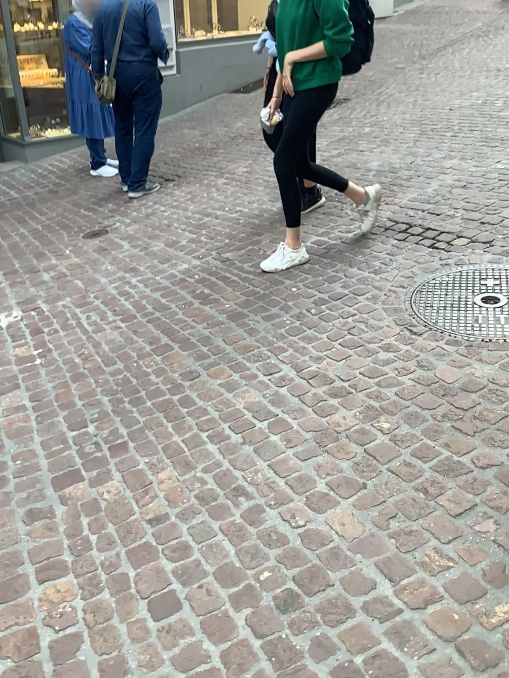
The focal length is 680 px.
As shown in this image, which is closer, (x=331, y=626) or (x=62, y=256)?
(x=331, y=626)

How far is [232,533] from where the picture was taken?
6.60 ft

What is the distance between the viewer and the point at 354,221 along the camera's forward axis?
4.17 metres

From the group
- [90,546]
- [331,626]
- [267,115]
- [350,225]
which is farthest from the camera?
[350,225]

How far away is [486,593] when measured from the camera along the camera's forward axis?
5.68 feet

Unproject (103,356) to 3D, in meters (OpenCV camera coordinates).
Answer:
(-0.68, 0.08, 3.07)

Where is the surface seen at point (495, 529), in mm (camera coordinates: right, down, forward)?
(667, 529, 1911)

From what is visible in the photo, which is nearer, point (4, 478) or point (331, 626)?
point (331, 626)

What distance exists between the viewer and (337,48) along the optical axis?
130 inches

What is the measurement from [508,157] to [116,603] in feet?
13.7

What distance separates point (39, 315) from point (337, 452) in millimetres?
1991

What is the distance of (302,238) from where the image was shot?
4037mm

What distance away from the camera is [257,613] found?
1.74m

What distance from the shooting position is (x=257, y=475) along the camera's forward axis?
223cm

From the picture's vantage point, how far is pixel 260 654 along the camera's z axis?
5.36 ft

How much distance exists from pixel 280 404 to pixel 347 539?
0.73 meters

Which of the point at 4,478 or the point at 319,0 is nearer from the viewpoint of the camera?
the point at 4,478

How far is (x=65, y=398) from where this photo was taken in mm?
2788

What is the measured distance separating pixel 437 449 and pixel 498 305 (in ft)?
3.69

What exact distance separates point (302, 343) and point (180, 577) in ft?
4.41

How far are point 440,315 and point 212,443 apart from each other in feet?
4.24

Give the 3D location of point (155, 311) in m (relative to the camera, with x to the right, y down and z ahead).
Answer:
(-0.50, -0.14, 3.43)

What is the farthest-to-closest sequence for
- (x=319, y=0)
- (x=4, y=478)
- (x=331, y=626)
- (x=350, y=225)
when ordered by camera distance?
(x=350, y=225)
(x=319, y=0)
(x=4, y=478)
(x=331, y=626)
